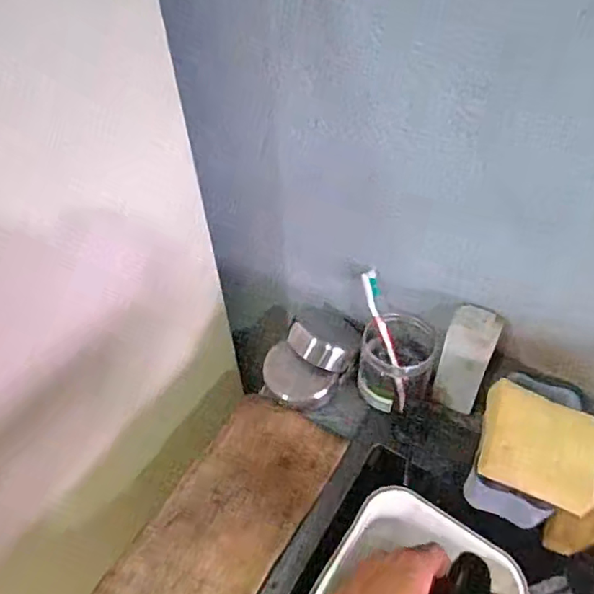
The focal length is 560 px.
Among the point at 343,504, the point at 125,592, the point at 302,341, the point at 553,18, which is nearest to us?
the point at 553,18

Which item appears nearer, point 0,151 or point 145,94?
point 0,151

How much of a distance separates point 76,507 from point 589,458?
61.8 cm

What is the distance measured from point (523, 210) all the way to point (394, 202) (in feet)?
0.441

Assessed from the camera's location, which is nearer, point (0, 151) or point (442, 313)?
point (0, 151)

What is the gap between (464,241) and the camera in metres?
0.594

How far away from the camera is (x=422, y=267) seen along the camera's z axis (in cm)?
64.2

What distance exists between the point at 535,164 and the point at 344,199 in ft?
0.693

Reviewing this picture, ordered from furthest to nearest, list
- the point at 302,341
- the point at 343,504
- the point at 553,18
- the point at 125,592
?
the point at 302,341
the point at 343,504
the point at 125,592
the point at 553,18

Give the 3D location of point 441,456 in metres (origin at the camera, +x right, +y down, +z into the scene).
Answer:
(0.179, 0.198, 0.689)

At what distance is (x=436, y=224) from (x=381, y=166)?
0.285ft

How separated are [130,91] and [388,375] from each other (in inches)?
17.70

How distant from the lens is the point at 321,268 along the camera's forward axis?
2.485ft

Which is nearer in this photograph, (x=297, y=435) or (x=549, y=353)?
(x=549, y=353)

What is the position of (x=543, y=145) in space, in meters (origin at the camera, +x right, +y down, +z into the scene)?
(0.219, -0.135, 0.495)

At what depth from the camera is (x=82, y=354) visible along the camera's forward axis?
673 millimetres

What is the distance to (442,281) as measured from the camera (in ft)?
2.093

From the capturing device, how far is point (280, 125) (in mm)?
590

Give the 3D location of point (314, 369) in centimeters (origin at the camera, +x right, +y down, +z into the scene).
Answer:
(2.3, 9.4, 72.1)

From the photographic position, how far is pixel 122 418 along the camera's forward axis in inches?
30.01

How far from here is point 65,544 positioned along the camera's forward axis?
0.730m

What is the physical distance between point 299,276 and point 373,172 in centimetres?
23.1

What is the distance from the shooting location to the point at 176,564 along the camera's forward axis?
0.597 meters
